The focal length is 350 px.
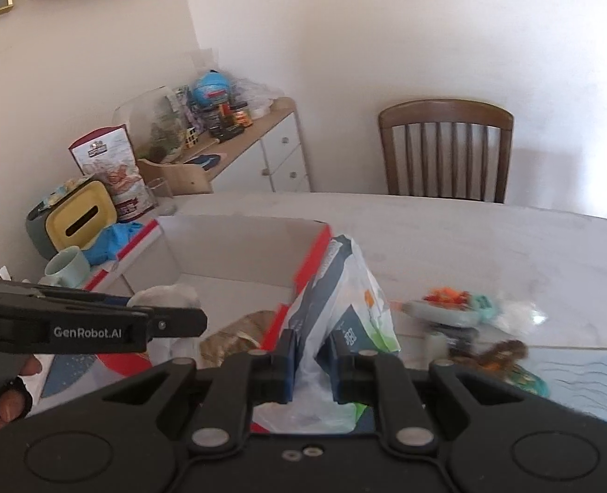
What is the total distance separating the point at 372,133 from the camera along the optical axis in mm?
1214

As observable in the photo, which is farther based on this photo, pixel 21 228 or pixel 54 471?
pixel 21 228

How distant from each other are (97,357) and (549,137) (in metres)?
1.410

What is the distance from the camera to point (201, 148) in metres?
1.017

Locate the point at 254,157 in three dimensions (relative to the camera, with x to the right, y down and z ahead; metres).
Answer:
(-0.144, -0.262, 0.996)

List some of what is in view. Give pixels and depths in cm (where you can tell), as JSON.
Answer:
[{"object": "orange-and-teal toy", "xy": [451, 304]}, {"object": "clear wrapper", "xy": [516, 311]}, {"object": "brown bead string", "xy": [502, 353]}, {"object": "grey-and-white plastic bag", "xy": [344, 297], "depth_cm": 13.0}, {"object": "mug", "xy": [67, 265], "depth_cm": 51.1}]

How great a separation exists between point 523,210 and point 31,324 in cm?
63.2

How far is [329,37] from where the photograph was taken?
1039 millimetres

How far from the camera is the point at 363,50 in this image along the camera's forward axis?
1035 mm

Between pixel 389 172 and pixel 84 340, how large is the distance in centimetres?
114.6

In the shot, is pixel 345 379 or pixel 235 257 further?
pixel 235 257

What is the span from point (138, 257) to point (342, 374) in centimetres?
44.2

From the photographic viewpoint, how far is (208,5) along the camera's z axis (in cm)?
106.7

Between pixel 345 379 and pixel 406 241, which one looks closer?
pixel 345 379

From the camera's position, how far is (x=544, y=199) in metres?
1.102

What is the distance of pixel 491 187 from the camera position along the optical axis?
1.085 meters

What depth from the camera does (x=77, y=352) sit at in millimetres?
125

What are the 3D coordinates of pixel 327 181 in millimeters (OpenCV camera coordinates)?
(97, -265, 1398)
